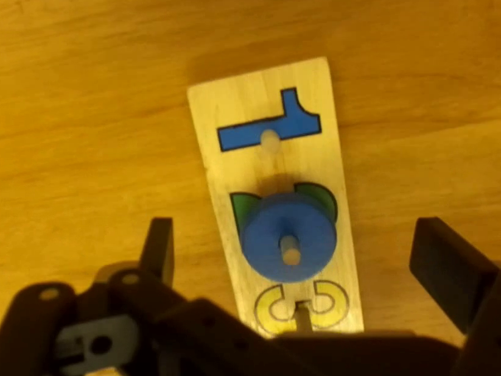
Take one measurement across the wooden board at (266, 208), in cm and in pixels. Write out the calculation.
True size ≈ 5.6 cm
Endpoints: (216, 219), (346, 193)
Size in the image = √((346 − 216)² + (219 − 193)²) = 133 px
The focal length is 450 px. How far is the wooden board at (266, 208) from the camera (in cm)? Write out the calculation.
Depth = focal length × true size ÷ size in the image = 450 × 5.6 ÷ 133 = 18.9 cm
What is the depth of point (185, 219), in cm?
19.9
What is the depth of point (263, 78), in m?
0.172
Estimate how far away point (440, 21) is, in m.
0.167
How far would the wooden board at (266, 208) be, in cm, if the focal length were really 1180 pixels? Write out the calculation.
Depth = focal length × true size ÷ size in the image = 1180 × 5.6 ÷ 133 = 49.7 cm
